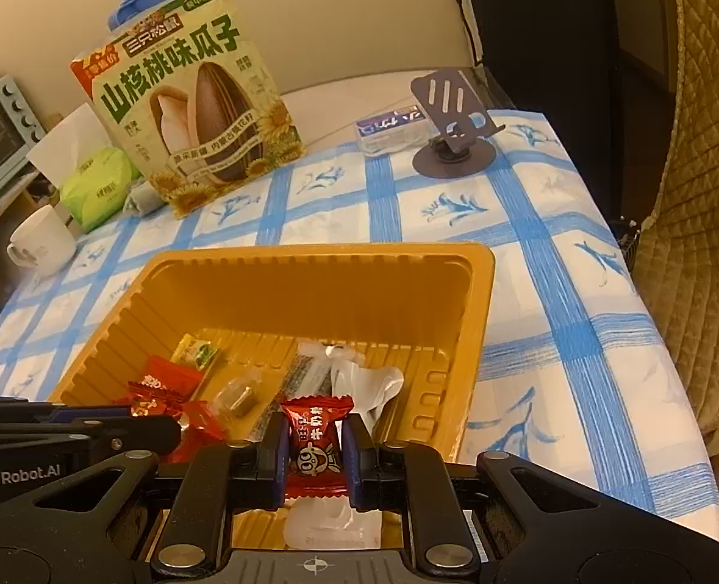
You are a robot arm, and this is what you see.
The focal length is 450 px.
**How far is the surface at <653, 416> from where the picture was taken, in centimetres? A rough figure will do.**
21 cm

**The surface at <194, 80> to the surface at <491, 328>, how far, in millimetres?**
411 mm

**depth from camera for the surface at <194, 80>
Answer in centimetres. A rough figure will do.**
45 cm

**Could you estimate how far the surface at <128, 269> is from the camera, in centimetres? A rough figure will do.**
50 cm

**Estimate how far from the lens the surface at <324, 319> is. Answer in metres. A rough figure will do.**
0.31 m

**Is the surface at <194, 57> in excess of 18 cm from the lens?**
yes

